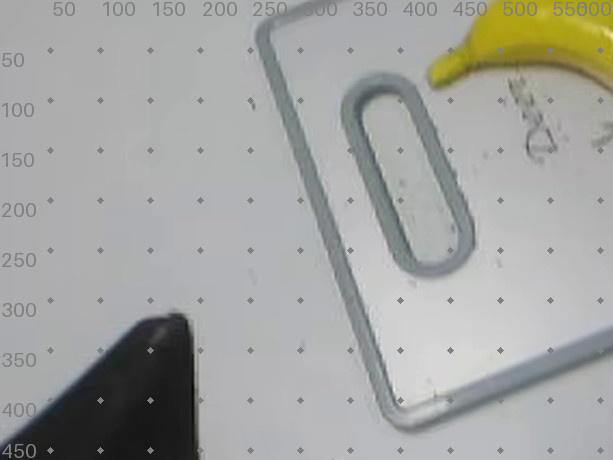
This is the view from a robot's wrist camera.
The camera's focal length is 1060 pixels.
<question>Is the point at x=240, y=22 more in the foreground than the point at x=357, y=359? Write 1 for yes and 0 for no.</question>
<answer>0</answer>
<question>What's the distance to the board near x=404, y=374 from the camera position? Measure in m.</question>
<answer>0.456 m</answer>
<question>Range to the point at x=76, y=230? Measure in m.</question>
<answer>0.525 m</answer>
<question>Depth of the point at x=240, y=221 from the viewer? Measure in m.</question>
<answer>0.504 m</answer>
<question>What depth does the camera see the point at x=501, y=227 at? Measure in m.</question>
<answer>0.465 m</answer>
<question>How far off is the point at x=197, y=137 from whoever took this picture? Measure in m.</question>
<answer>0.525 m</answer>
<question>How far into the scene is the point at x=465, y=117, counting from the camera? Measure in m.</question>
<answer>0.486 m</answer>
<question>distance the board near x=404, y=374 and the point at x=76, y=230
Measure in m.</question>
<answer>0.178 m</answer>
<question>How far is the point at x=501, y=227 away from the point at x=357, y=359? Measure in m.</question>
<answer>0.085 m</answer>
